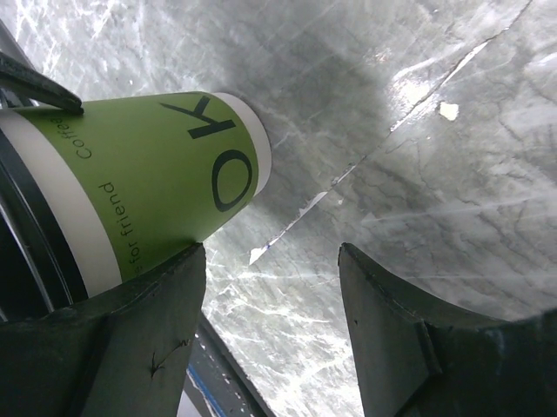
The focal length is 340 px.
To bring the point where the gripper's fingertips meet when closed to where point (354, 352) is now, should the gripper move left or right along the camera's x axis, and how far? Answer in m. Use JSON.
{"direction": "right", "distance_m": 0.029}

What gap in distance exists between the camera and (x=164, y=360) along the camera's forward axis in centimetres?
9.7

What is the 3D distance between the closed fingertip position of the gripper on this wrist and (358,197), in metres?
0.044

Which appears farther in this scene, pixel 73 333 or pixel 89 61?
pixel 89 61

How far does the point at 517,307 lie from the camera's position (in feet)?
0.414

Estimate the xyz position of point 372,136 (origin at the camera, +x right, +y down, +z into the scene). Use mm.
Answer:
(35, -28, 138)

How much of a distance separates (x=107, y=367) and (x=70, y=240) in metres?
0.045

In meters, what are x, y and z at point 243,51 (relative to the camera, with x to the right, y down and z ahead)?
(-0.020, -0.075, 0.164)

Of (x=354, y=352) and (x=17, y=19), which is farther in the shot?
(x=17, y=19)

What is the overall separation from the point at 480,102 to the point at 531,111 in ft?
0.047

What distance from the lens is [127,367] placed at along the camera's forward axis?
0.075 m

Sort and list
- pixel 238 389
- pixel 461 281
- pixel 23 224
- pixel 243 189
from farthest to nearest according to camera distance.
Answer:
pixel 238 389 > pixel 243 189 > pixel 461 281 > pixel 23 224

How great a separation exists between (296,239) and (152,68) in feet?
0.463

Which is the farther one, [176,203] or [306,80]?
[306,80]

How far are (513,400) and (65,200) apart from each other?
0.108 m

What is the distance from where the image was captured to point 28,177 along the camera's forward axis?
9.0 cm

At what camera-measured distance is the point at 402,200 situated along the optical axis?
0.140 metres

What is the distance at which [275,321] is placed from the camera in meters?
0.232

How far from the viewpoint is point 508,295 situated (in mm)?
127

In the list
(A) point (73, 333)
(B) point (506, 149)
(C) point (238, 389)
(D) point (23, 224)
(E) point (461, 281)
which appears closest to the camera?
(A) point (73, 333)

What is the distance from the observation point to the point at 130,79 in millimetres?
235

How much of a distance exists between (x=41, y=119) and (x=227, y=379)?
0.285 metres

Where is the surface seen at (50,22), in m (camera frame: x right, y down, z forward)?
(-0.195, -0.154, 0.282)

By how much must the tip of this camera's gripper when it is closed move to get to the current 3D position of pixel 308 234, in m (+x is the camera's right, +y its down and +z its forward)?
(0.018, -0.003, 0.032)

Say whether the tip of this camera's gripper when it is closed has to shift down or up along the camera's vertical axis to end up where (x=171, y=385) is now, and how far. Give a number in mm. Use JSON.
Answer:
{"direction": "down", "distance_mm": 36}

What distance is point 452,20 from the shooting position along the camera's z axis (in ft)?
0.349

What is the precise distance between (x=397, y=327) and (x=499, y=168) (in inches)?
2.92
